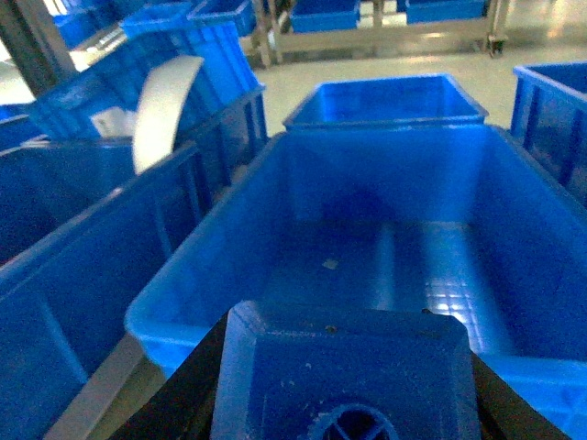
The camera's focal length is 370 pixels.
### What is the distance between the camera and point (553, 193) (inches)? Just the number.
12.8

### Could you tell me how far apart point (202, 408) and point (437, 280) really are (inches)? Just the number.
18.5

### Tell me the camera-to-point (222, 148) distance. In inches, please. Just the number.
28.8

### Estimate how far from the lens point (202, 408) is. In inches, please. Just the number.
2.4

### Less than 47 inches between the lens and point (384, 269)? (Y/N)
Y

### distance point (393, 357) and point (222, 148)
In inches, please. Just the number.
28.1

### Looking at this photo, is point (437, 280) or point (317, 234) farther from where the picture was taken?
point (317, 234)

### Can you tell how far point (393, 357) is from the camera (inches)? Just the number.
2.5

